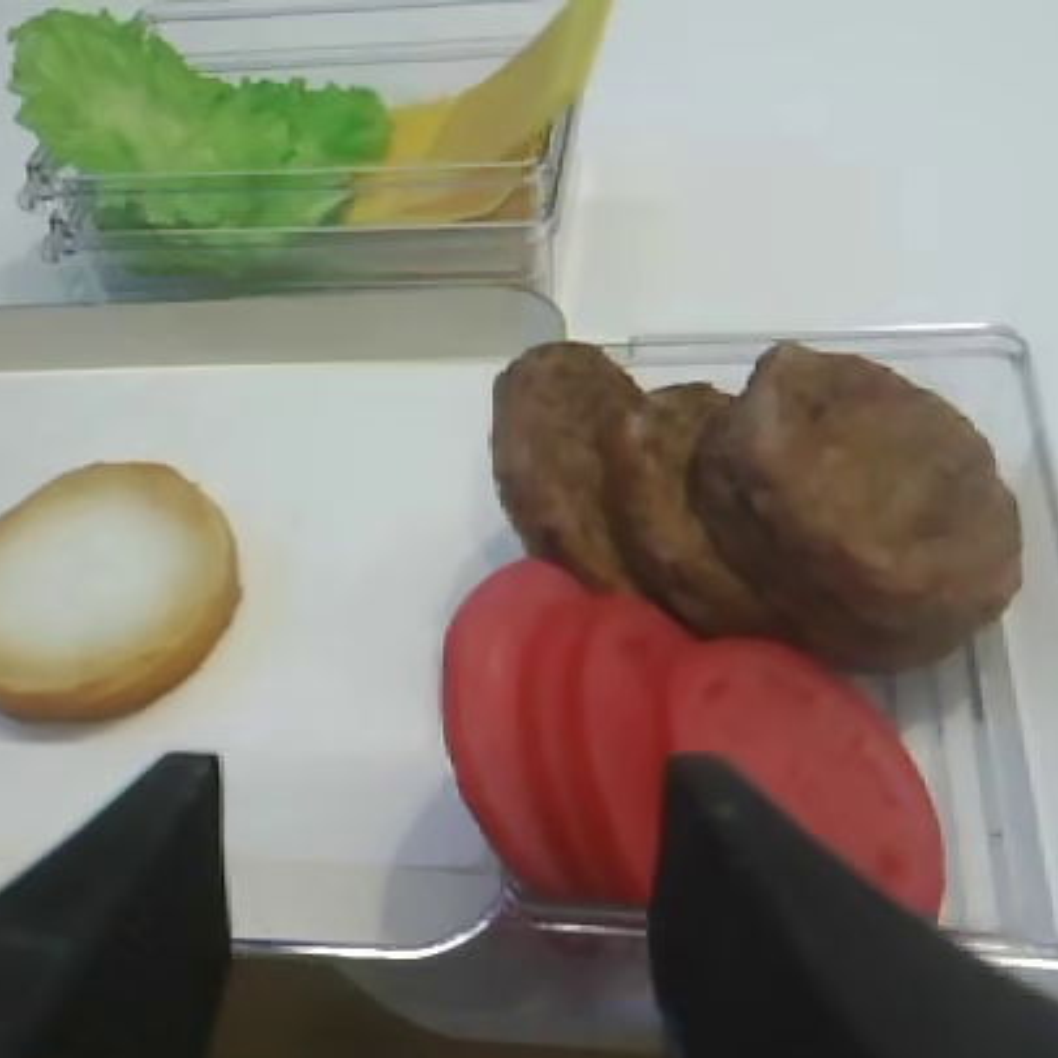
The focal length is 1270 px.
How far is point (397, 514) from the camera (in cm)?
42.5
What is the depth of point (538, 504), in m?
0.323
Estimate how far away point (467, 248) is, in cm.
45.9
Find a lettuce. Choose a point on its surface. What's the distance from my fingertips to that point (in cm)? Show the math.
Where the fingertips would meet: pixel (440, 847), depth ≈ 12.2 cm
Lettuce: pixel (115, 105), depth ≈ 49.3 cm
Ahead = object depth - fingertip depth = 49.3 - 12.2 = 37.1 cm
Right of the fingertips ≈ -12.6 cm
Down from the fingertips ≈ -21.0 cm
Distance = √(ahead² + right² + down²) = √(37.1² + (-12.6)² + (-21.0)²) = 44.5 cm
